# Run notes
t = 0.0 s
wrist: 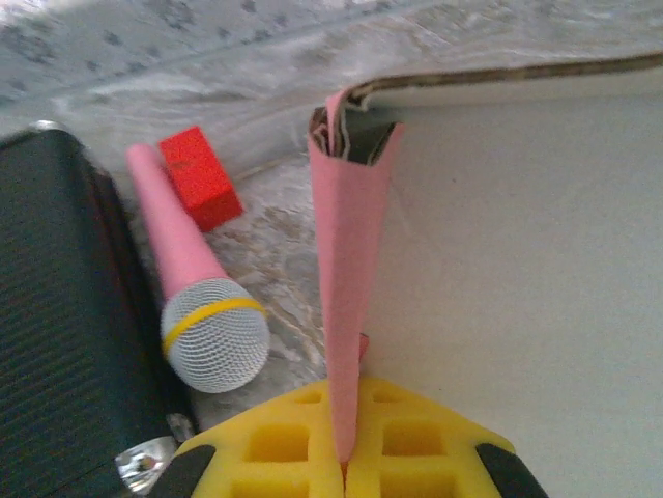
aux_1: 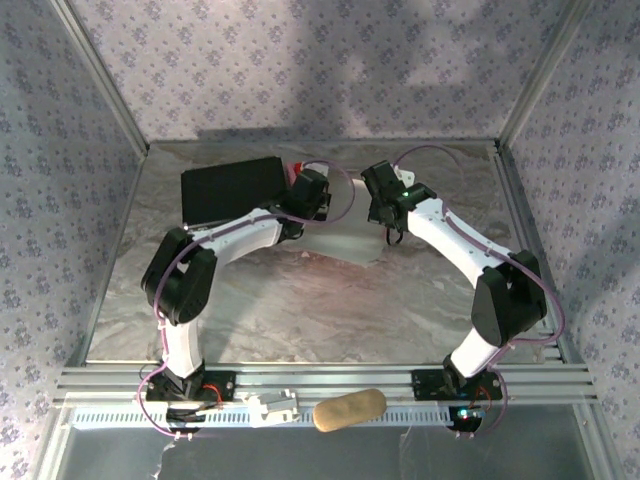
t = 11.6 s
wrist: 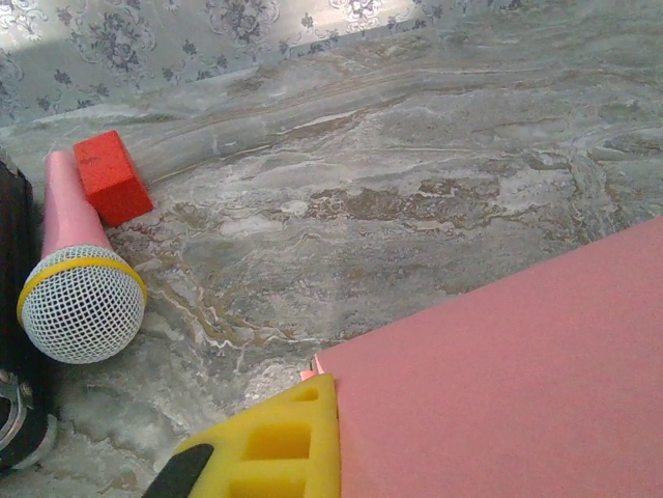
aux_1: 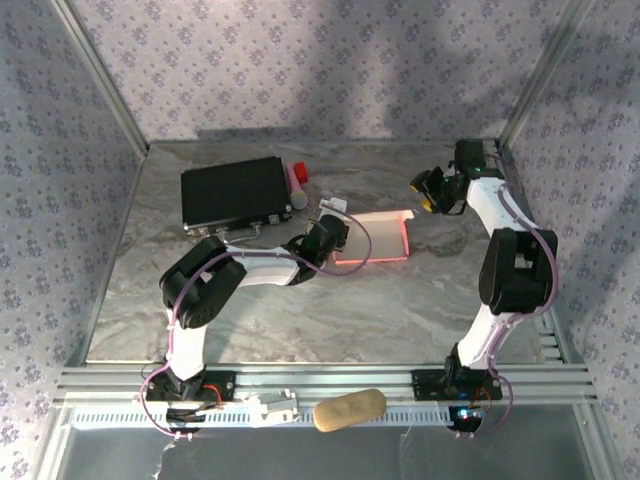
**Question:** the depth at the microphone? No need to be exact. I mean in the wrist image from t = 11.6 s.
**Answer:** 7 inches

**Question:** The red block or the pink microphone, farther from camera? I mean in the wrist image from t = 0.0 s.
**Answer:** the red block

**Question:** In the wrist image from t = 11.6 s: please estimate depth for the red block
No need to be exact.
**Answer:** 10 inches

